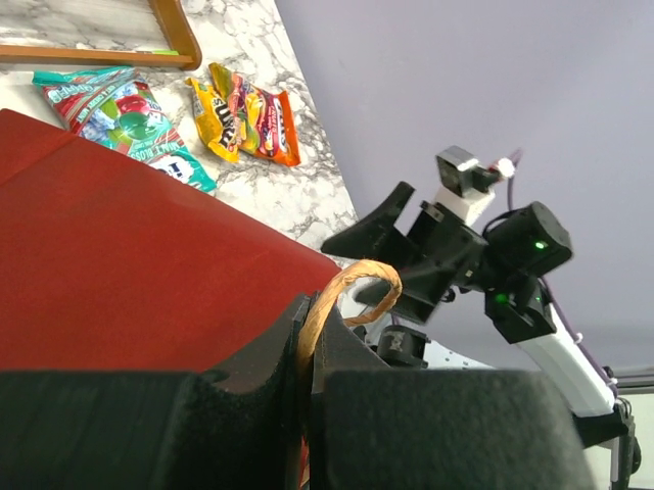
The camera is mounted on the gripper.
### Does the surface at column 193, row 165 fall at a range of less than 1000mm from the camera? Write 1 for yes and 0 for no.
1

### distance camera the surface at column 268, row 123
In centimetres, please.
The camera sees the surface at column 268, row 123 at a depth of 64.5cm.

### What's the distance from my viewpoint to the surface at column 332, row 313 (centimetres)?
Relative to the camera, the surface at column 332, row 313 sits at a depth of 11.6cm.

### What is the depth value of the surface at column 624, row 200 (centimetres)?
The z-distance from the camera to the surface at column 624, row 200 is 68.9cm.

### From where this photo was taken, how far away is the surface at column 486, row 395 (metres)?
Relative to the camera, the surface at column 486, row 395 sits at a depth of 0.032m.

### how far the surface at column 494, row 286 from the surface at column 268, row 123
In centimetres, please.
The Euclidean distance from the surface at column 494, row 286 to the surface at column 268, row 123 measures 42.3cm.

